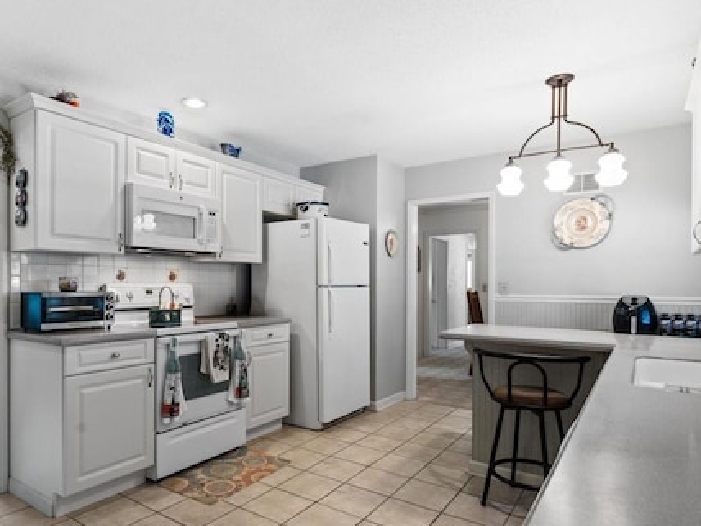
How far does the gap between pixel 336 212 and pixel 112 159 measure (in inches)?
95.9

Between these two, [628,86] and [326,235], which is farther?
[326,235]

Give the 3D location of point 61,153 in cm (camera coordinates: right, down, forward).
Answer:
(-163, -62, 264)

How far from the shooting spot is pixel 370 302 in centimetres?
475

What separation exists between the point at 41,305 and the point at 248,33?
1.81m

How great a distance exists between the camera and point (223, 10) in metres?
2.21

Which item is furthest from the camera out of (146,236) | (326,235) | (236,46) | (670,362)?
(326,235)

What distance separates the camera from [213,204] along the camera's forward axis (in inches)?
141

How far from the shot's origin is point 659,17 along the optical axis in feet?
8.06

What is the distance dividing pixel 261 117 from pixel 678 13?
2.42m

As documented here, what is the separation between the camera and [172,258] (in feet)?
12.0

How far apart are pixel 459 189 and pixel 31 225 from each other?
147 inches

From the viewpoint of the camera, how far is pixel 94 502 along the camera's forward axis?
2508mm

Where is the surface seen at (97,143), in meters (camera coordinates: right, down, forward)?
(-1.52, -0.72, 2.83)

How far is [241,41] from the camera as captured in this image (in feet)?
8.16

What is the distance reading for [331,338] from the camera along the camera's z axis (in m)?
4.01

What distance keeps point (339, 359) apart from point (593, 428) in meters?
3.11

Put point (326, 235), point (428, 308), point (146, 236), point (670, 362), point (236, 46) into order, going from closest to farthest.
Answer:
1. point (670, 362)
2. point (236, 46)
3. point (146, 236)
4. point (326, 235)
5. point (428, 308)

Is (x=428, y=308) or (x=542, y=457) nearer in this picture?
(x=542, y=457)

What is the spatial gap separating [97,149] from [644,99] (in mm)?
3544

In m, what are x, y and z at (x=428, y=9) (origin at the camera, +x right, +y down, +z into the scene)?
(0.33, -1.12, 2.28)

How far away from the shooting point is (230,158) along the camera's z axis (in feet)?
12.4
